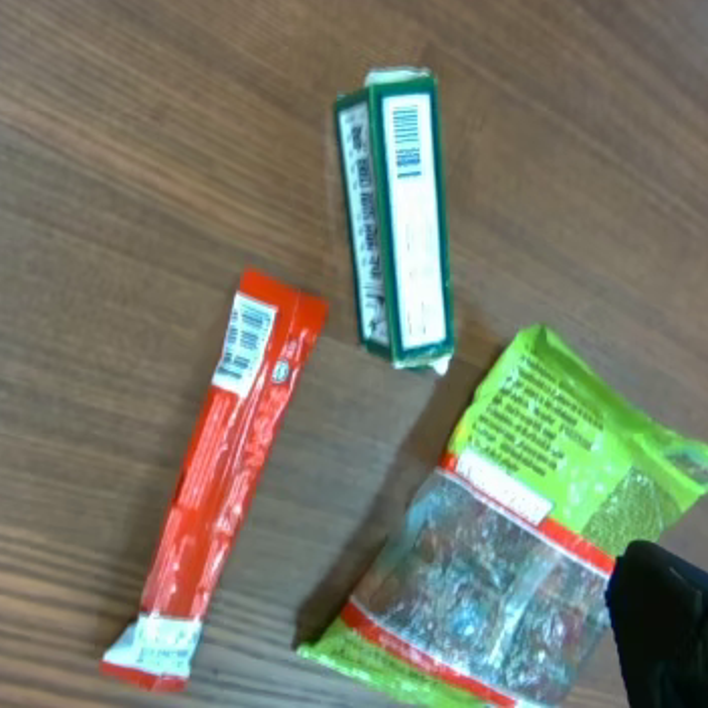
**Determine the axial distance between the fingertips and the red stick pack near (277,315). Measure in centimeters. No need to be exact. Format: JSON**
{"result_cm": 15}

**Moving forward 20 cm along where it's aimed, does the hand stay short of the snack bag near (470,626)? Format: JSON**
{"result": false}

**With respect to the gripper, is the snack bag near (470,626) located on the left or on the right? Format: JSON**
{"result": "right"}

